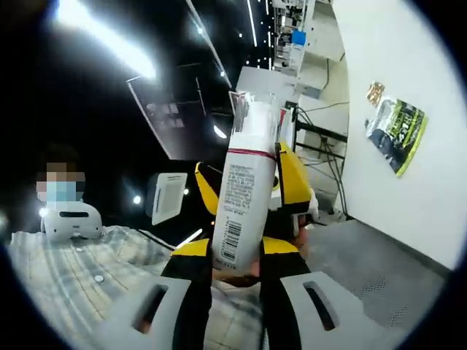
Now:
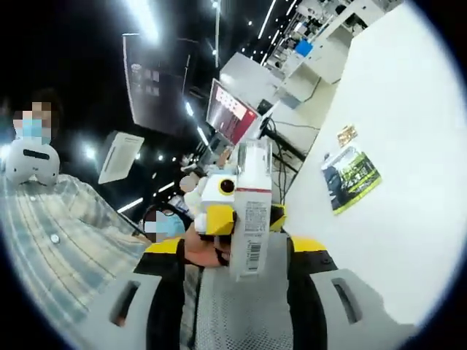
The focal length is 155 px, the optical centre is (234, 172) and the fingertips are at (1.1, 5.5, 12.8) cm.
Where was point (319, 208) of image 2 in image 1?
[380, 177]
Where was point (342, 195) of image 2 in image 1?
[398, 153]
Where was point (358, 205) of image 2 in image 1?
[418, 156]
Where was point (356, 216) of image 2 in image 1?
[422, 169]
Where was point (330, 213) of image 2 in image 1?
[393, 177]
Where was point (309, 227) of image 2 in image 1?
[376, 203]
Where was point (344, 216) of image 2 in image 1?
[409, 174]
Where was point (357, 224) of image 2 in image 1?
[424, 176]
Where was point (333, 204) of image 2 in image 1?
[392, 167]
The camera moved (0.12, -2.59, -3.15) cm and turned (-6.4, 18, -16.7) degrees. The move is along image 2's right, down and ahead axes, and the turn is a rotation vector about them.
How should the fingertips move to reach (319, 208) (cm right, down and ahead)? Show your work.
Match in image 1: (380, 177)
Lens distortion: too large to triangulate
Estimated depth: about 30.0 cm
Right of the camera: about 18.7 cm
Down from the camera: about 7.9 cm
Offset = (right, down, depth) - fingertips = (18.7, 7.9, 30.0) - (1.1, 5.5, 12.8) = (17.6, 2.4, 17.2) cm
If I closed now, would that point be between the fingertips? no
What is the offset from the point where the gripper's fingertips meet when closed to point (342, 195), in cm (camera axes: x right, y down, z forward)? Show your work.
Match in image 1: (398, 153)
Lens distortion: too large to triangulate
Estimated depth: about 25.0 cm
Right of the camera: about 21.4 cm
Down from the camera: about 4.6 cm
Offset = (right, down, depth) - fingertips = (21.4, 4.6, 25.0) - (1.1, 5.5, 12.8) = (20.3, -0.9, 12.2) cm
If I closed now, would that point be between the fingertips? no
